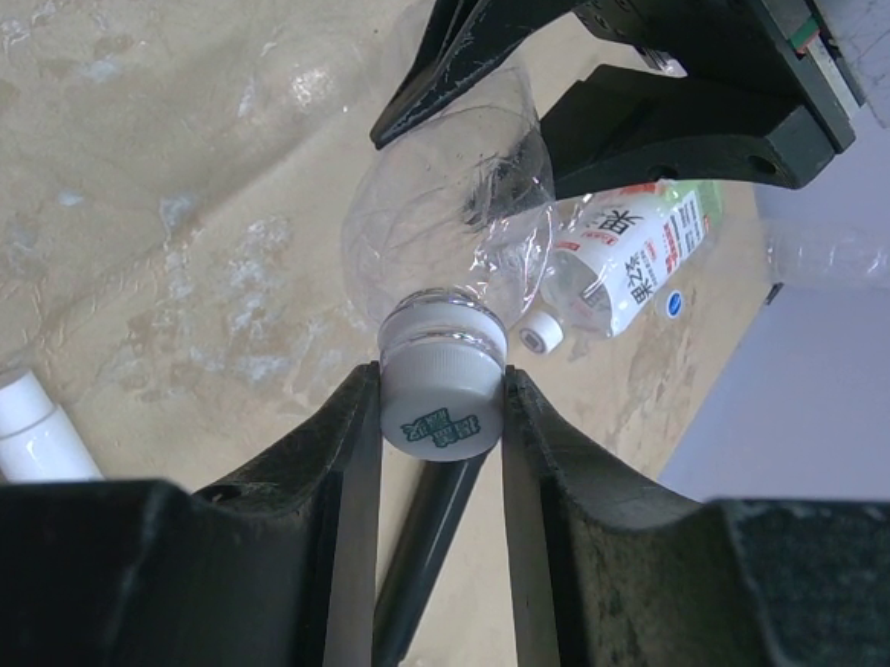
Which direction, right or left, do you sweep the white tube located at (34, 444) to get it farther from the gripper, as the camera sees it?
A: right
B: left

B

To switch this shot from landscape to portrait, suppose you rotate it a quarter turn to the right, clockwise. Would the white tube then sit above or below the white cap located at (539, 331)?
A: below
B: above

B

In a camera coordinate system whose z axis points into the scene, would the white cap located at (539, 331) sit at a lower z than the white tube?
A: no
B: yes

A

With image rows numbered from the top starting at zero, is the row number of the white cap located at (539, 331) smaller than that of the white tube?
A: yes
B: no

A

